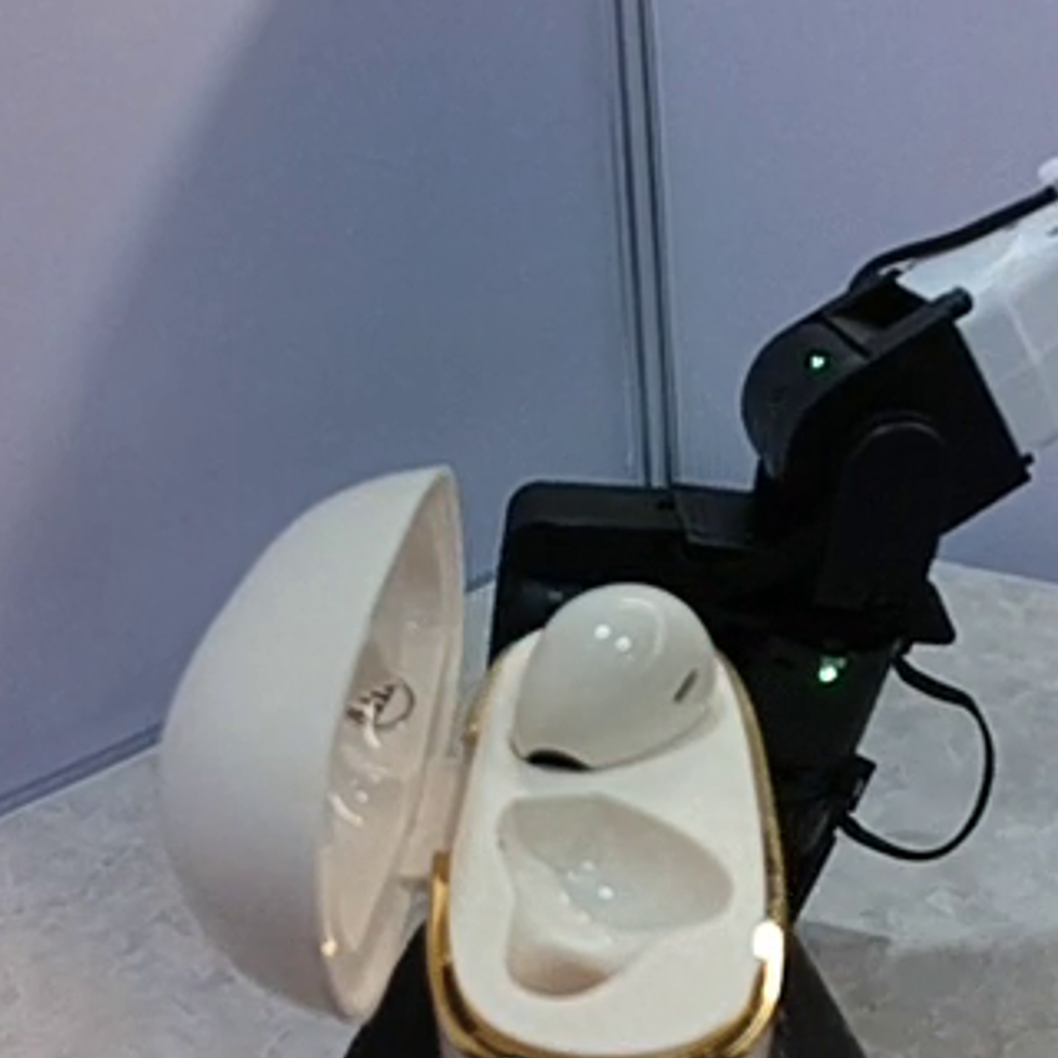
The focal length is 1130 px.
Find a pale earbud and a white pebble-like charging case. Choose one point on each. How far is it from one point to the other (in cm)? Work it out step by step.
Pale earbud: at (619, 679), depth ≈ 8.1 cm
White pebble-like charging case: at (596, 904), depth ≈ 6.9 cm
Gap across the image ≈ 1.3 cm
Depth gap = 8.1 - 6.9 = 1.2 cm
Straight-line distance = √(gap across the image² + depth gap²) = √(1.3² + 1.2²) = 1.8 cm
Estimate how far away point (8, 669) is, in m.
0.583
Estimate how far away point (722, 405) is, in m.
1.004
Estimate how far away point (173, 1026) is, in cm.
40.0
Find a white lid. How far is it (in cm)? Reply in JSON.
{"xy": [312, 719], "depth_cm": 6.9}
